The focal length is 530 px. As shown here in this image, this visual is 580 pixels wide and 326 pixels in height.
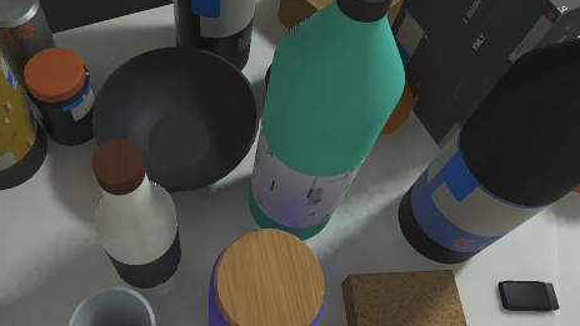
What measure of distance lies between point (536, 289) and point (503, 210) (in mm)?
160

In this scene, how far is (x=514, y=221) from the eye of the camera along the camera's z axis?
1.474 feet

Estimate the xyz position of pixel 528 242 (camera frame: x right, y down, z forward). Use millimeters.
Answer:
(238, 79, 580)

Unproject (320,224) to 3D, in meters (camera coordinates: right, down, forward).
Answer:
(0.027, 0.057, 0.519)

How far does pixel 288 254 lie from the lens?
1.273ft

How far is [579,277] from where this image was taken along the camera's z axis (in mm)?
571

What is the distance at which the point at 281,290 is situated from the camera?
14.81 inches

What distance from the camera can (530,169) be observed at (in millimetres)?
377

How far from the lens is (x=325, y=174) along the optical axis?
402 mm

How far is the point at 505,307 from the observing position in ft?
1.78

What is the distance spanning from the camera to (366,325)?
0.48m

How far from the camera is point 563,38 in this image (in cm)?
46.0

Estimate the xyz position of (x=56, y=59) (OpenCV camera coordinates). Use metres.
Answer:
(-0.221, -0.098, 0.480)
